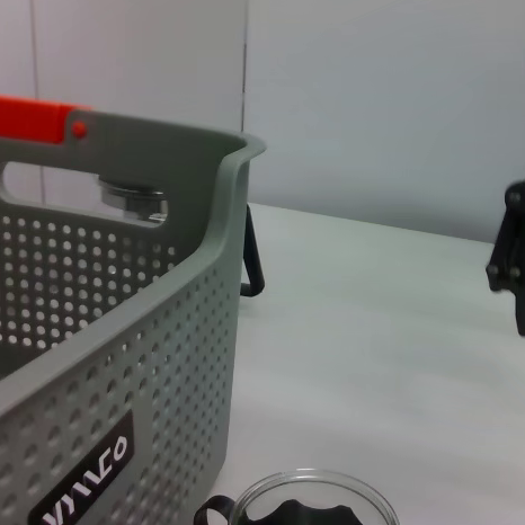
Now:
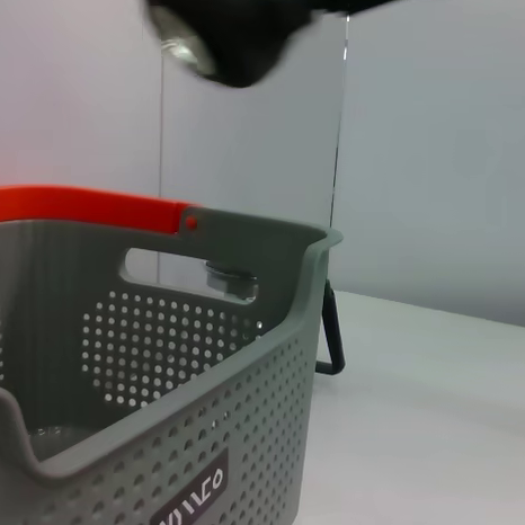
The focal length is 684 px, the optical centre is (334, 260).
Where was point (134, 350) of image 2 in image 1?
[24, 283]
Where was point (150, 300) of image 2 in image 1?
[37, 224]
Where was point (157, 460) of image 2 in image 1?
[30, 443]
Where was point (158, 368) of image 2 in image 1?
[54, 303]
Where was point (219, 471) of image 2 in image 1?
[121, 439]
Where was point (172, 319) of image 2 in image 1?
[66, 246]
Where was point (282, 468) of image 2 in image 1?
[204, 416]
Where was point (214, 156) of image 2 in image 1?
[111, 51]
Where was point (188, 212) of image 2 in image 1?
[75, 116]
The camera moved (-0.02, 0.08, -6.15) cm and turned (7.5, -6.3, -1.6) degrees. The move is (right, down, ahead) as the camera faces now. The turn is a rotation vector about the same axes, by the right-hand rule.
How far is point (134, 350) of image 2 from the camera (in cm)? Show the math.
In image 1: (24, 283)
Lens distortion: small
Without the rotation = (24, 283) rotated by (-7.5, 6.3, 1.6) degrees = (106, 363)
Shift in x = 106 − 134 = -28 px
Pixels from centre = 106 − 334 = -228 px
Depth = (focal length × move right − pixels from centre × move ahead) ÷ shift = (684 × (-0.02) − (-228) × (-6.15)) ÷ (-28) = (-13.68 − 1402.2) ÷ (-28) = -1415.88 ÷ (-28) = 50.6 cm
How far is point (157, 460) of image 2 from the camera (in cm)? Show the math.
In image 1: (30, 443)
Lens distortion: small
Without the rotation = (30, 443) rotated by (-7.5, 6.3, 1.6) degrees = (99, 525)
Shift in y = 525 − 460 = 65 px
Pixels from centre = 525 − 260 = 265 px
Depth = (focal length × move down − pixels from centre × move ahead) ÷ shift = (684 × 0.08 − 265 × (-6.15)) ÷ 65 = (54.72 − (-1629.75)) ÷ 65 = 1684.47 ÷ 65 = 25.9 cm
